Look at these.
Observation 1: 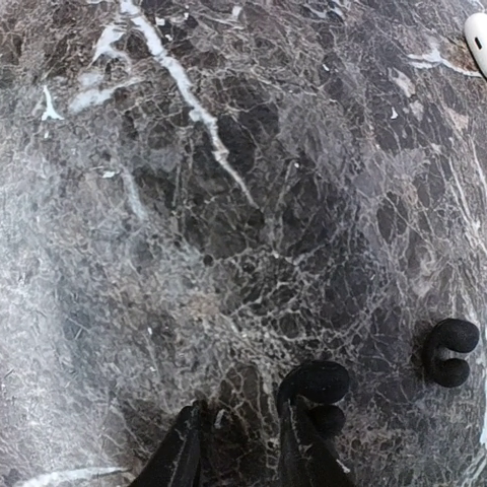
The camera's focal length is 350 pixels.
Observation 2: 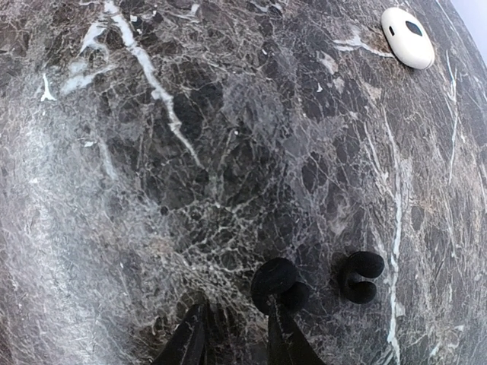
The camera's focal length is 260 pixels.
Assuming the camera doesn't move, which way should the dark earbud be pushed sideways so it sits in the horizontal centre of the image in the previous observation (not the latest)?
left
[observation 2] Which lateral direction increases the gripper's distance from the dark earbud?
left
